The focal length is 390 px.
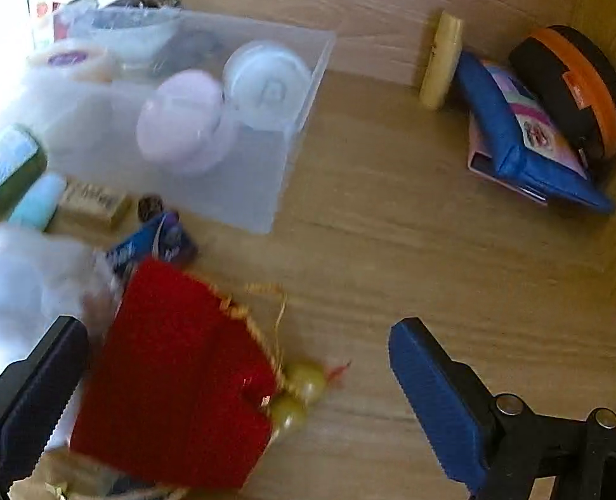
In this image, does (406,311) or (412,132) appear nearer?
(406,311)

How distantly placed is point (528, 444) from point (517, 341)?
0.500 feet

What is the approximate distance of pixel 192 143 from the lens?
0.178 m

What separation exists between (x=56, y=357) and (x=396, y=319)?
0.509 ft

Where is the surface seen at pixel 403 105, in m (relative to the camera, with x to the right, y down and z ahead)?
(0.099, -0.141, 0.366)

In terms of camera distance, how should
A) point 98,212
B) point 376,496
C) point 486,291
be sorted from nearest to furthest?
point 376,496 < point 98,212 < point 486,291

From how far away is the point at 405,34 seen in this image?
1.194 feet

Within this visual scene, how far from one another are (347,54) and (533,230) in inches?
10.41

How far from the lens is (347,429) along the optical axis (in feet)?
0.493

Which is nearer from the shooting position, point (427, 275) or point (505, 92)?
point (427, 275)

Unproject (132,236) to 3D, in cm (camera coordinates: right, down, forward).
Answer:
(-8.3, -0.6, 17.4)

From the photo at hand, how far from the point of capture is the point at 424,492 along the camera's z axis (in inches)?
5.30

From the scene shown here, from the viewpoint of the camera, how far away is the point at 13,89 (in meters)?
0.165

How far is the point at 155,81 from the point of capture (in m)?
0.316

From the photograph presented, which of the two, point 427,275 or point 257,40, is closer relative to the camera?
point 427,275

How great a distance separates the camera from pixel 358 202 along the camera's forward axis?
0.823ft

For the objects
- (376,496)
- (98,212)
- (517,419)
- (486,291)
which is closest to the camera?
(517,419)

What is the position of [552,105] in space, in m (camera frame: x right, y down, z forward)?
(0.204, -0.108, 0.258)

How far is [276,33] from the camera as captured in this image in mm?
271

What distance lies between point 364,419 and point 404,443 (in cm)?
2.1

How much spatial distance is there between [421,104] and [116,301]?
14.03 inches

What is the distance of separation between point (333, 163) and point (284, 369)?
16.7cm

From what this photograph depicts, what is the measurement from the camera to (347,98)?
35.5cm
